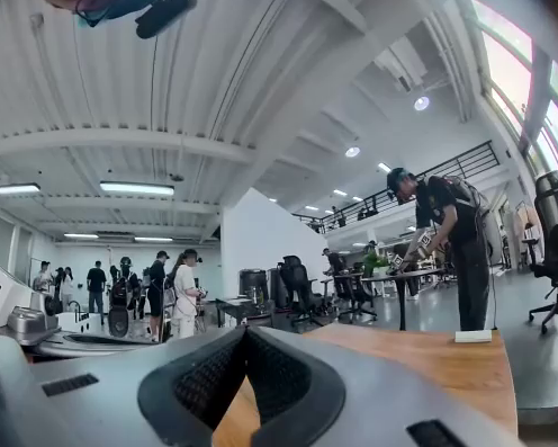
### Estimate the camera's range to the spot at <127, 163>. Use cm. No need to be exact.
186

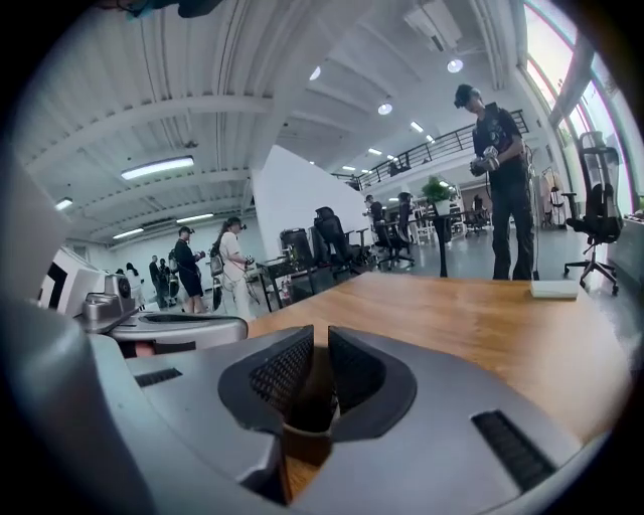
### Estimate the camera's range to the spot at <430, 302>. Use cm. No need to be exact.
41

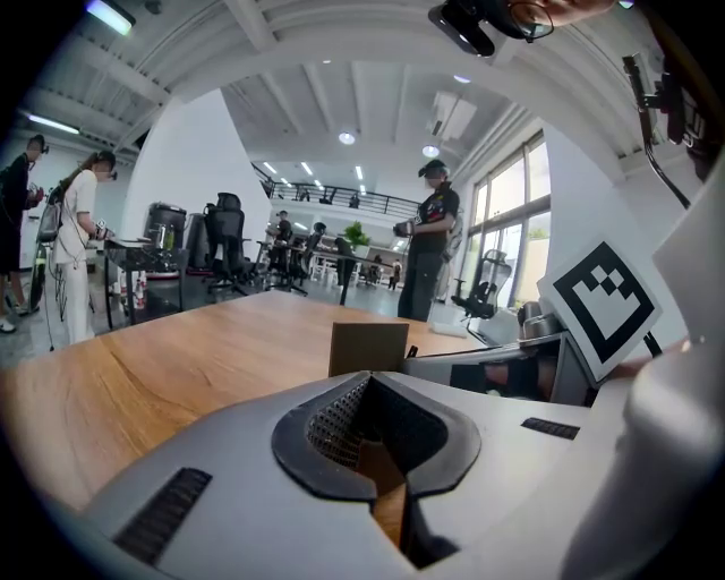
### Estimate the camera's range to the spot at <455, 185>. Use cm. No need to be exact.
538

